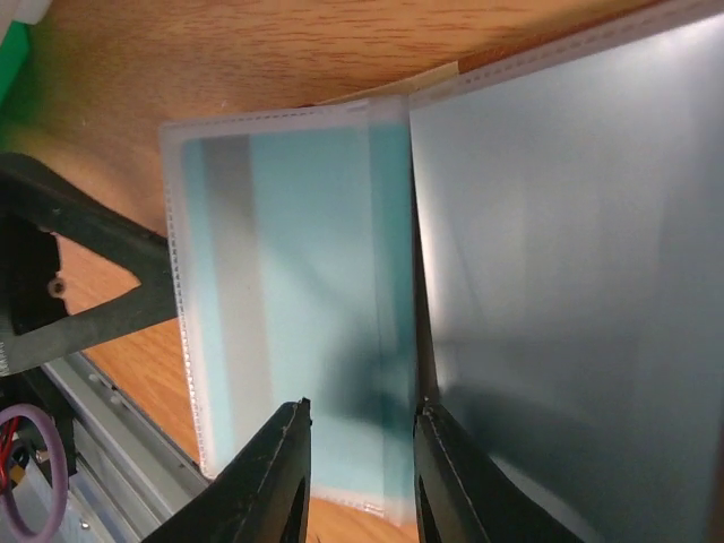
Please determine how far apart the point at (625, 166) and the point at (503, 199) are. Use centimeters. Roughly is fine.
2 centimeters

Determine the distance from the point at (507, 301) to the point at (594, 509). Use centimeters. Roughly is fine.
4 centimeters

From where this photo was taken, how far away is the point at (507, 301)? Use centimeters. Roughly is fine.
8 centimeters

Is the point at (625, 166) less than 3 centimeters out from the lens?
no

Would you say the point at (186, 440) sits under 35 centimeters away from the camera?
yes

Distance between the point at (186, 440) and the point at (441, 25) please
Use centimeters. Roughly is fine.
18 centimeters

The point at (690, 242) or the point at (441, 25): which one is farther away from the camera?
the point at (441, 25)

